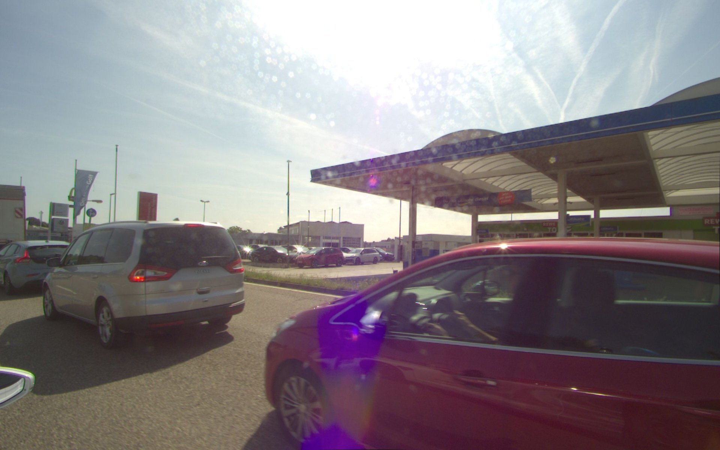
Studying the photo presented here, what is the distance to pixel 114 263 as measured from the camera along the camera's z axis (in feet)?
16.5

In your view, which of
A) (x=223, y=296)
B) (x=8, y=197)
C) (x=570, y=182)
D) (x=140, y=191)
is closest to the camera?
(x=223, y=296)

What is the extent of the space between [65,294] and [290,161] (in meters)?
24.3

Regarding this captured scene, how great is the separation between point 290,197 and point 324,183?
8705 mm

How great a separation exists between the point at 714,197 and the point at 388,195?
69.8 ft

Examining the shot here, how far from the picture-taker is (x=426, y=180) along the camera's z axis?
19.8 m

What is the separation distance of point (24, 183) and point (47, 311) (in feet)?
150

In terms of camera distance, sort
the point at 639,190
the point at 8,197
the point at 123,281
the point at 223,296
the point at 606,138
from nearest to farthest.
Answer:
the point at 123,281 → the point at 223,296 → the point at 606,138 → the point at 8,197 → the point at 639,190

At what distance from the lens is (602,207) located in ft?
92.3

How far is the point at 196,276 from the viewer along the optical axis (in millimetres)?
5077

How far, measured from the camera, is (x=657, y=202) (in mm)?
25088

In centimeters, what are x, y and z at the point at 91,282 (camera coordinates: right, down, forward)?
(-388, 71, 531)

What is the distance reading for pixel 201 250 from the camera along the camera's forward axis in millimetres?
6497

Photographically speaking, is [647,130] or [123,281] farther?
[647,130]

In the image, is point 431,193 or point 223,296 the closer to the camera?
point 223,296

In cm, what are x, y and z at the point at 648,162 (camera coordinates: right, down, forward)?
(1147, -265, 1466)

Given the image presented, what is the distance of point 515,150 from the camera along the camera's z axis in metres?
13.6

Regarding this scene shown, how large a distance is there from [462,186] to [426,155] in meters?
6.22

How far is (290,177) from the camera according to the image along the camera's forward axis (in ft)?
97.1

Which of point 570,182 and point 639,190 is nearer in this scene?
point 570,182

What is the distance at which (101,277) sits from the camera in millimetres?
5139

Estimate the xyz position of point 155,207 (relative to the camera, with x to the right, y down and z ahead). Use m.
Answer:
(-13.10, -1.48, 23.50)

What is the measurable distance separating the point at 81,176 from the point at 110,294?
3340 cm
